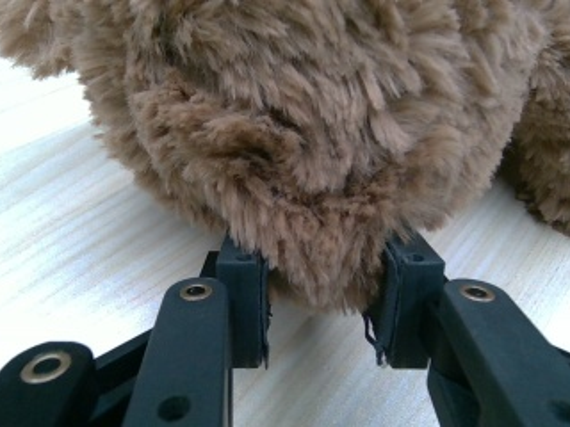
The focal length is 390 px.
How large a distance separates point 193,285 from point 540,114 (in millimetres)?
148

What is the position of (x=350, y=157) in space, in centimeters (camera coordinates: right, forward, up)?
(1.3, 7.7, 1.1)

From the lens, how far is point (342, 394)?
4.54 inches

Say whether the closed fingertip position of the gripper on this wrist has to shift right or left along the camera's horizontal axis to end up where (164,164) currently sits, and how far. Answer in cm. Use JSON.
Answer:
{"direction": "left", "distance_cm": 3.4}

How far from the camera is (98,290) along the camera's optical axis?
0.132 meters

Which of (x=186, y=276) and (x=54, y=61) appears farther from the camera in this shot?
(x=186, y=276)

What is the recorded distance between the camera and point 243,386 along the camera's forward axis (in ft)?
0.375

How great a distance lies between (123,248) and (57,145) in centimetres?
7.7

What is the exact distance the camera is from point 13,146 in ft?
0.591

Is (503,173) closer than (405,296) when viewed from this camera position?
No

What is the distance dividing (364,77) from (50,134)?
0.173 m

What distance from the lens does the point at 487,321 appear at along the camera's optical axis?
0.063 m

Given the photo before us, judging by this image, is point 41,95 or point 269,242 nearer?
point 269,242

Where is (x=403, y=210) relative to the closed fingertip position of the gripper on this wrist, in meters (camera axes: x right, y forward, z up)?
(0.017, -0.032, 0.008)

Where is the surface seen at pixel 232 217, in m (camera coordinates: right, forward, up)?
(-0.011, 0.081, -0.001)

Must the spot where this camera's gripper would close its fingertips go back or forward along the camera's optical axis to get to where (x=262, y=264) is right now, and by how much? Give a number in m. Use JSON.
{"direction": "back", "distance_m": 0.032}

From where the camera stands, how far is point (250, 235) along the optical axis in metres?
0.081

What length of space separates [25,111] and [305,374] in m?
0.193

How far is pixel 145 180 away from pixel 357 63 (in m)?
0.059

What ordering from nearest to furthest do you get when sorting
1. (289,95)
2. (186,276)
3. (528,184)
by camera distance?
1. (289,95)
2. (186,276)
3. (528,184)

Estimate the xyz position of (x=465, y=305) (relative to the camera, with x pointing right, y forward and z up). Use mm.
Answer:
(31, 67, -16)

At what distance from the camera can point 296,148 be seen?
2.99 inches

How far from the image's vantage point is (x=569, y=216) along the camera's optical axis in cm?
15.9

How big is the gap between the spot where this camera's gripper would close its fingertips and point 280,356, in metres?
0.039

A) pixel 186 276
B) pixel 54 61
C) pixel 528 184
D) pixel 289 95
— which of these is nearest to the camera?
pixel 289 95

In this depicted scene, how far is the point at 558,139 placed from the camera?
0.489 feet
